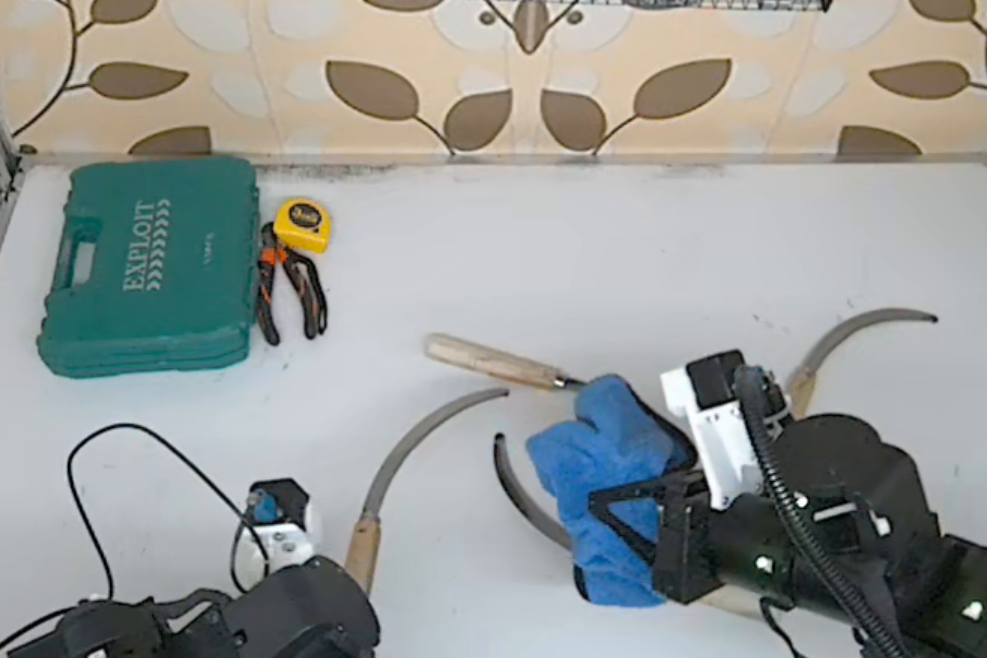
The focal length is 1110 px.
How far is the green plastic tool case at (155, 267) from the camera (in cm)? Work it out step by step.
Edge pixels: (51, 267), (259, 267)
Actual size ≈ 21.2 cm
Apparent size = 259 - 51 = 208 px
Depth = focal length · actual size / apparent size = 1110 · 21.2 / 208 = 113.1 cm
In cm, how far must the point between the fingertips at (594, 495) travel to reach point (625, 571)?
5.5
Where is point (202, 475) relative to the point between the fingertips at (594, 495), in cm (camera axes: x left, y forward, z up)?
24.4, -9.9, 3.1
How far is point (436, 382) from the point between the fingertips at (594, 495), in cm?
31.7
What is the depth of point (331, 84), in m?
1.190
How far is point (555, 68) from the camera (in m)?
1.172
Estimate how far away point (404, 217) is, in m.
1.200
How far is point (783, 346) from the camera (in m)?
1.080
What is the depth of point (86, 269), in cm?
109.7
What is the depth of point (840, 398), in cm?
104.4
